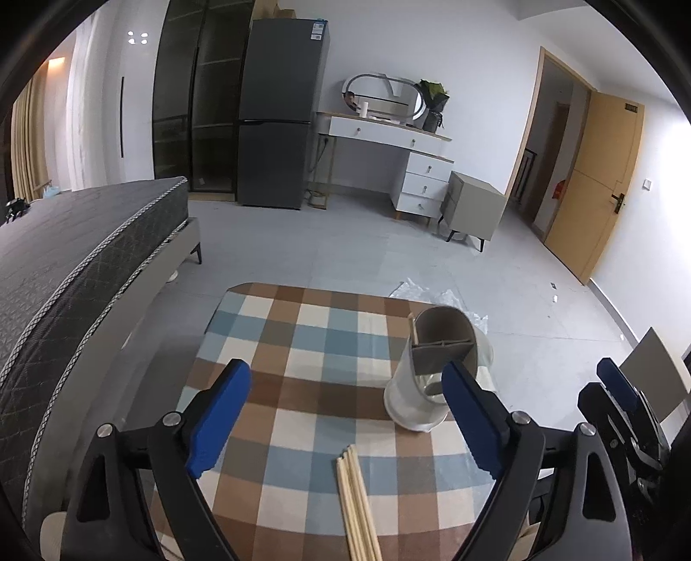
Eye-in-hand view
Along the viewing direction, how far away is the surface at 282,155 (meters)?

Around 1.554m.

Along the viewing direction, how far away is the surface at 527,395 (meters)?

Around 0.860m.

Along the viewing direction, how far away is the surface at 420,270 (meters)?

Around 1.464m.

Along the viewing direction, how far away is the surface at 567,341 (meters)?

Around 1.160m.

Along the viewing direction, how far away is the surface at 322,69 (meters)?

Around 1.359m.

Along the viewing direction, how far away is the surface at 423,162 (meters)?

Around 1.635m.

